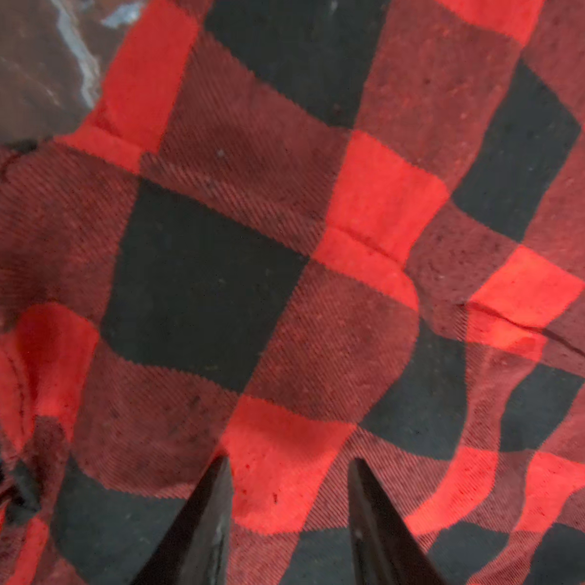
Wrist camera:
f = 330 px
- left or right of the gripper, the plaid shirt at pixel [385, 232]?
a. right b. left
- a
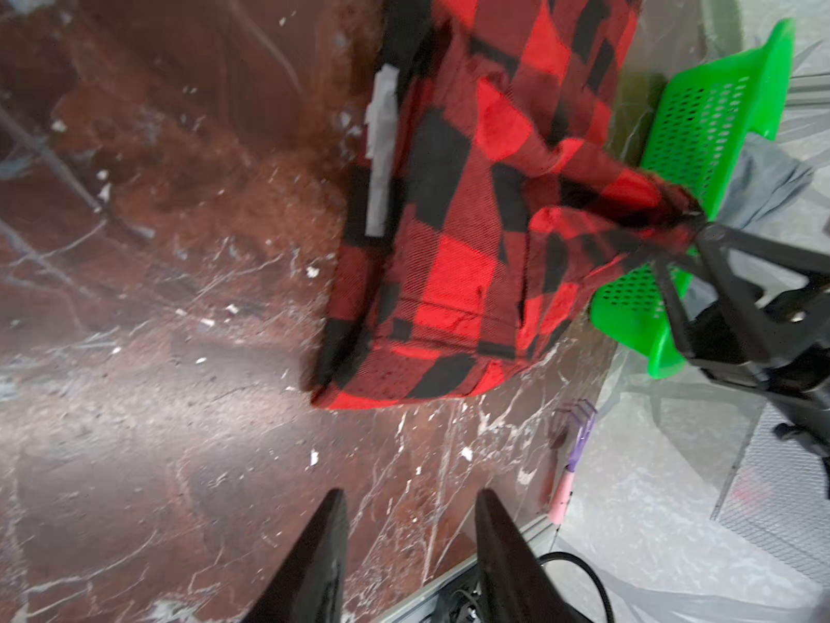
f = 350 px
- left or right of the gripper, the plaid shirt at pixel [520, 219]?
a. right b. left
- a
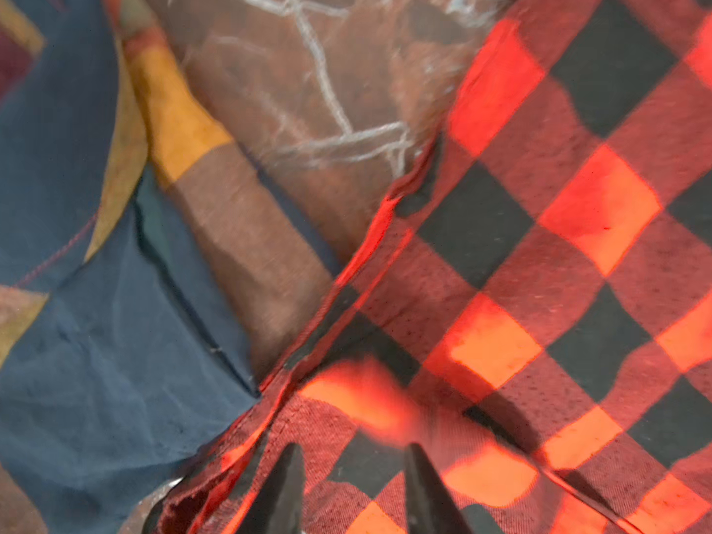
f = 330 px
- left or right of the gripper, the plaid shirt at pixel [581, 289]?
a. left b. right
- b
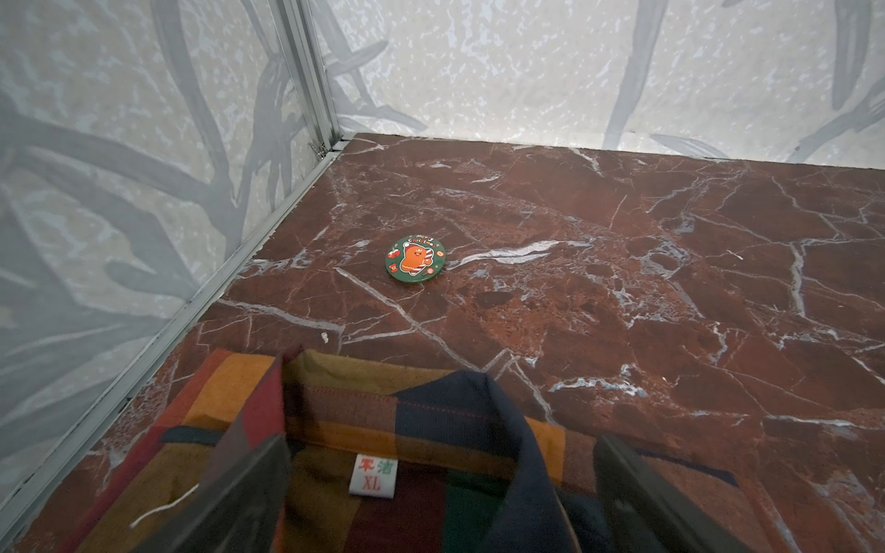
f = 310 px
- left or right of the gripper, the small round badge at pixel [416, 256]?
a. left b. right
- a
